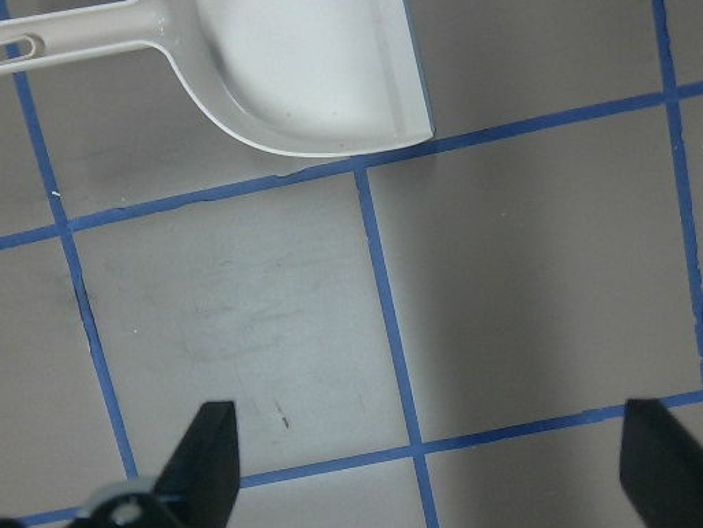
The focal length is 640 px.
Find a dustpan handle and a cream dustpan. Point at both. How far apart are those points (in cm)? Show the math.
Dustpan handle: at (51, 38), depth ≈ 45.6 cm
Cream dustpan: at (282, 34), depth ≈ 47.2 cm
Difference across the image ≈ 16.3 cm
Depth difference = 47.2 − 45.6 = 1.6 cm
Distance = √(difference across the image² + depth difference²) = √(16.3² + 1.6²) = 16.4 cm
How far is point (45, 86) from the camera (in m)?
0.48
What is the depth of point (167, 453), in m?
0.53
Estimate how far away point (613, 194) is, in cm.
48.6
